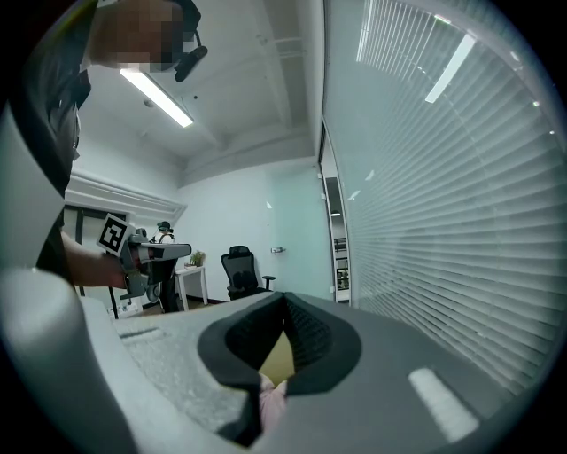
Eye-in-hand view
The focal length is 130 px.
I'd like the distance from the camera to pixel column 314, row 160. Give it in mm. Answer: ~2132mm
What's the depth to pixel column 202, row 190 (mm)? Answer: ~2549mm
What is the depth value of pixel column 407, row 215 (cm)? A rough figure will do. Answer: ~36cm
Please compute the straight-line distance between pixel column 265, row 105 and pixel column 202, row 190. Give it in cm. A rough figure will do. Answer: ~212cm
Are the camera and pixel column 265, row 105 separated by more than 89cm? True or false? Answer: true
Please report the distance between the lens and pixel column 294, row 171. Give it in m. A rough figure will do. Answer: ~2.17m
